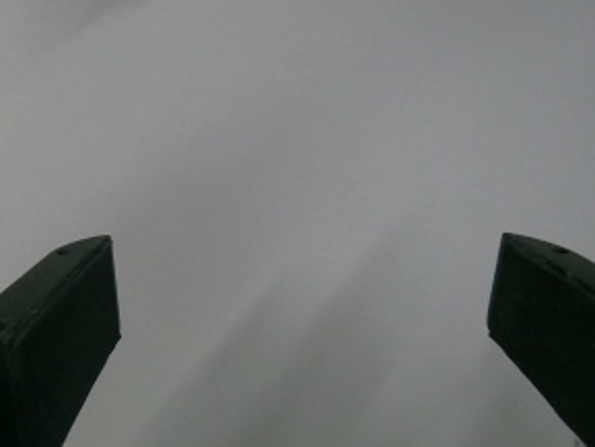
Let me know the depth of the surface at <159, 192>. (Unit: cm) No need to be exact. In camera coordinates, the surface at <159, 192> has a depth of 17 cm.
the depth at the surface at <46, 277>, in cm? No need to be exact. Measured from the camera, the surface at <46, 277> is 7 cm away.
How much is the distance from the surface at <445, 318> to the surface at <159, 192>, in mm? Going straight from the surface at <445, 318> to the surface at <159, 192> covers 110 mm.
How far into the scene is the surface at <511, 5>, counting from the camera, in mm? The depth of the surface at <511, 5> is 202 mm.
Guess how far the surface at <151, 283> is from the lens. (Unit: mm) From the lens, the surface at <151, 283> is about 151 mm away.
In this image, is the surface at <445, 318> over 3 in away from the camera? Yes.
